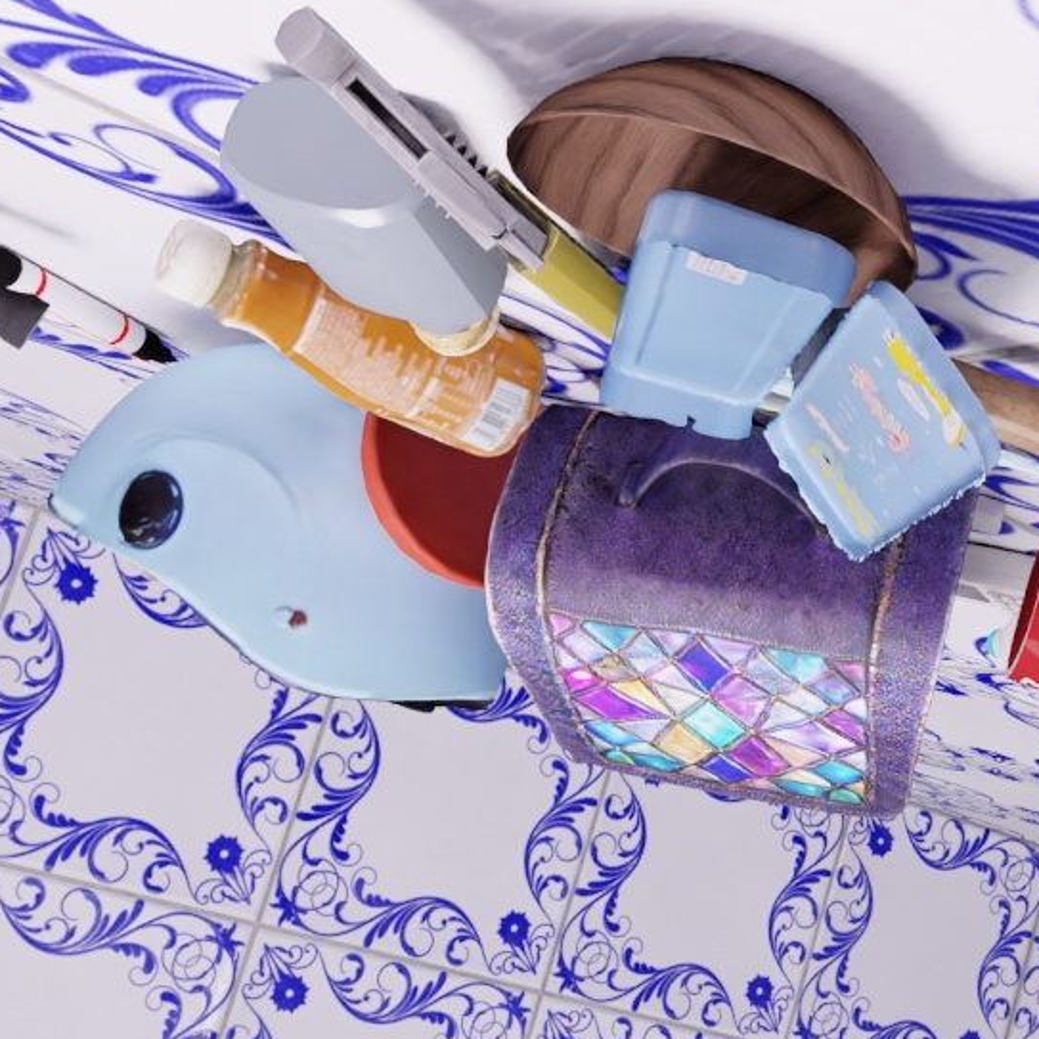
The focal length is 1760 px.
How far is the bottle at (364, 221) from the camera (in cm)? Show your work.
Edges: (241, 97), (484, 321)
Real size ≈ 11.9 cm
Apparent size = sqrt((484 - 241)^2 + (321 - 97)^2) = 330 px
Distance from the camera = focal length * real size / apparent size = 1760 * 11.9 / 330 = 63.5 cm
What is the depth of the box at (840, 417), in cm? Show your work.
Edges: (632, 260), (984, 481)
Real size ≈ 13.4 cm
Apparent size = sqrt((984 - 632)^2 + (481 - 260)^2) = 416 px
Distance from the camera = focal length * real size / apparent size = 1760 * 13.4 / 416 = 56.7 cm
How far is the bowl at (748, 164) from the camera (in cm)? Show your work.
Edges: (507, 141), (905, 208)
Real size ≈ 11.3 cm
Apparent size = sqrt((905 - 507)^2 + (208 - 141)^2) = 404 px
Distance from the camera = focal length * real size / apparent size = 1760 * 11.3 / 404 = 49.2 cm
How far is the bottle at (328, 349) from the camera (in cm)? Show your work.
Edges: (157, 265), (539, 408)
Real size ≈ 17.6 cm
Apparent size = sqrt((539 - 157)^2 + (408 - 265)^2) = 408 px
Distance from the camera = focal length * real size / apparent size = 1760 * 17.6 / 408 = 75.9 cm
